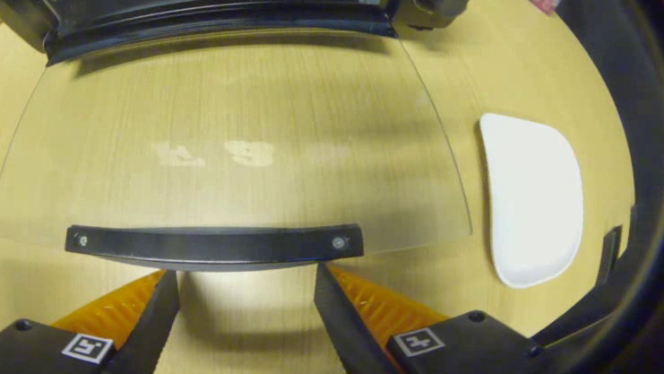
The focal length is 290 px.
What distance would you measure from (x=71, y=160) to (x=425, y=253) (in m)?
0.247

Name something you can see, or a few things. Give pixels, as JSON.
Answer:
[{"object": "white plate", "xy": [532, 196]}]

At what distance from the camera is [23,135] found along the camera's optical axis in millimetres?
125

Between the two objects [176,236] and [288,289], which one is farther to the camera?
[288,289]

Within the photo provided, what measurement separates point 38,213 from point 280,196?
0.169m

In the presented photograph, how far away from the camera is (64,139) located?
13.7cm

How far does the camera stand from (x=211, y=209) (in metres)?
0.157

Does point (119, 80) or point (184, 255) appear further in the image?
point (119, 80)

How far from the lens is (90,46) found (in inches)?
5.00

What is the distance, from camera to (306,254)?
120 mm

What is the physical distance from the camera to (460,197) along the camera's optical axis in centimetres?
20.1

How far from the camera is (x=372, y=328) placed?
0.310ft

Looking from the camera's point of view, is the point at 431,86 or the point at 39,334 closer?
the point at 39,334

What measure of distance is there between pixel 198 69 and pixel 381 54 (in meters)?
0.143

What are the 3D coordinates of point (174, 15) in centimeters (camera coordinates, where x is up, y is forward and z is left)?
(13.0, 14.1, 9.6)

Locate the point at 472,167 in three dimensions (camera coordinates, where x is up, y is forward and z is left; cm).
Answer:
(1.4, 21.0, -11.1)

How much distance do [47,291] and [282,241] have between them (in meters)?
0.170

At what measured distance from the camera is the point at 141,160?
0.151 m
